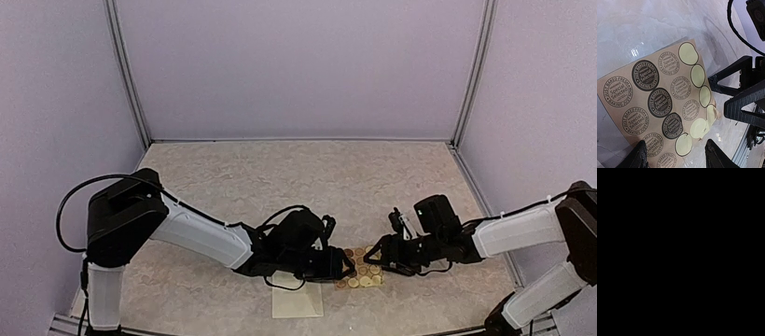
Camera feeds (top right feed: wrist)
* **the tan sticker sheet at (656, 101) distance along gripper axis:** 0.03 meters.
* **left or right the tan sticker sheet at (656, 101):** Left.
